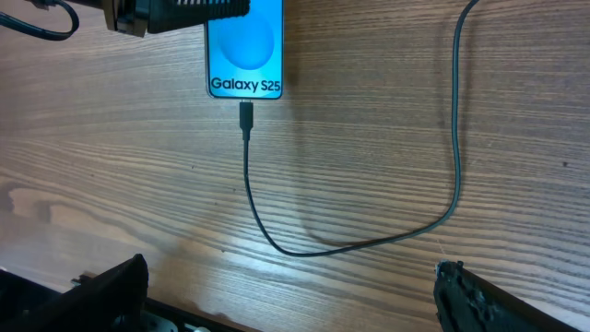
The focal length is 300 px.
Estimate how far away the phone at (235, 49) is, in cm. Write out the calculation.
Physical size ≈ 6.3 cm
Edges: (206, 49), (282, 49)
Size in pixels = 282 - 206 = 76 px
Depth = focal length · physical size / size in pixels = 300 · 6.3 / 76 = 24.9 cm
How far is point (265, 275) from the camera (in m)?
0.352
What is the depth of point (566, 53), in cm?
20.7
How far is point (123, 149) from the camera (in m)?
0.412
